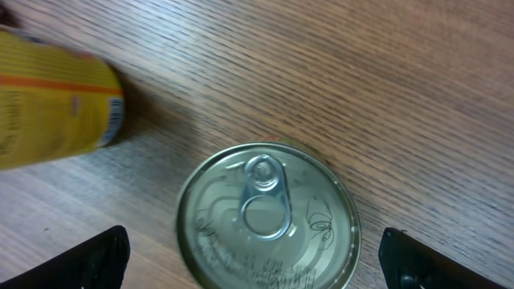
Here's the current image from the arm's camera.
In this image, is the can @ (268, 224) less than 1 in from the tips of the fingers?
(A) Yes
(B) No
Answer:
(A)
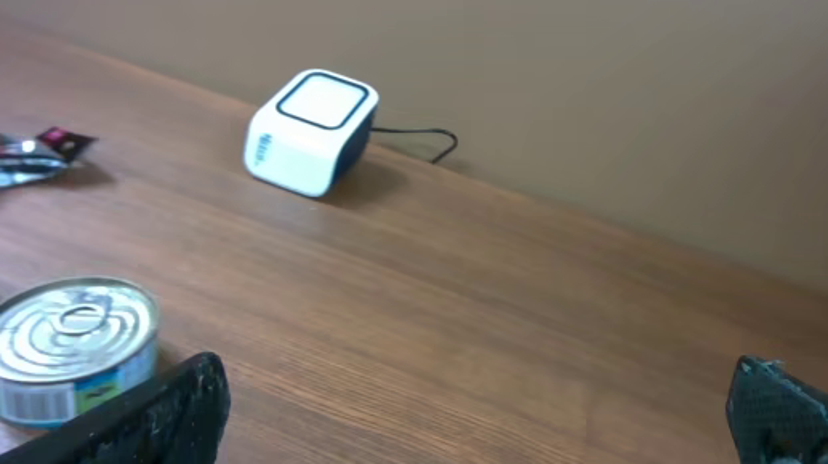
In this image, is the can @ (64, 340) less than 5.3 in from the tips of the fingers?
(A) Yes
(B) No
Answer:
(B)
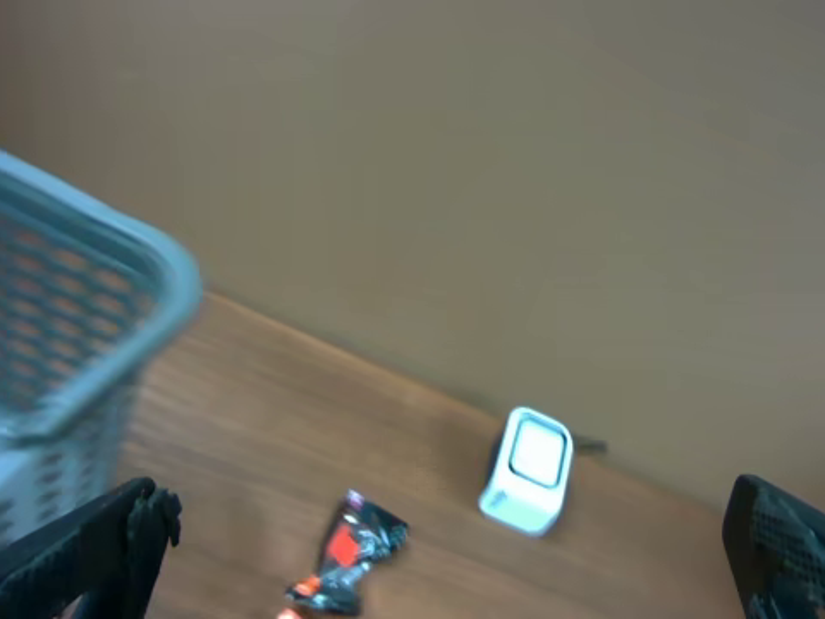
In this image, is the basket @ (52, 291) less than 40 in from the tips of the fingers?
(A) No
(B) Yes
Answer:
(B)
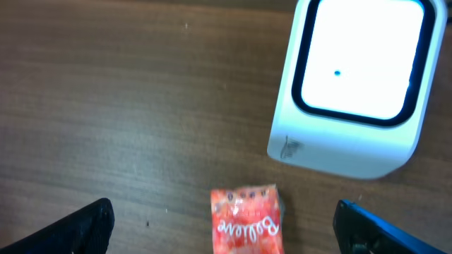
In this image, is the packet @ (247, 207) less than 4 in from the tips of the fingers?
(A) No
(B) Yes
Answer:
(B)
